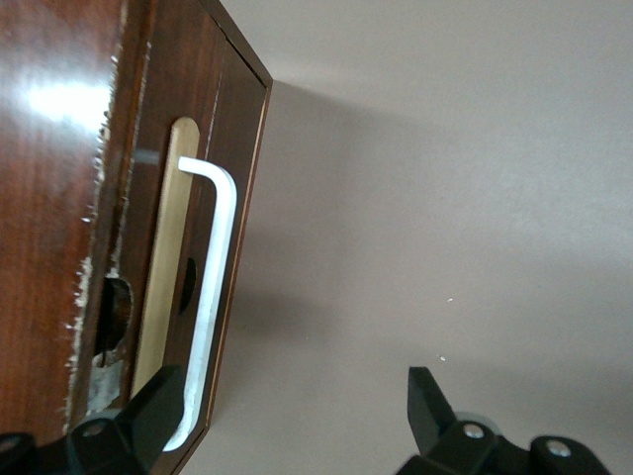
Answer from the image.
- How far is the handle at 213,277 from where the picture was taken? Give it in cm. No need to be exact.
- Close to 20 centimetres.
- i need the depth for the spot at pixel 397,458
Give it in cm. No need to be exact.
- It's about 36 centimetres away.
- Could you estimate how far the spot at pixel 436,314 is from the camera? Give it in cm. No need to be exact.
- The spot at pixel 436,314 sits about 35 centimetres away.
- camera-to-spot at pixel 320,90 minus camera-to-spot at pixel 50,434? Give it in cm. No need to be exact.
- It's 18 centimetres deeper.
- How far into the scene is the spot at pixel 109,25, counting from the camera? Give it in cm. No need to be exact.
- Its depth is about 14 centimetres.
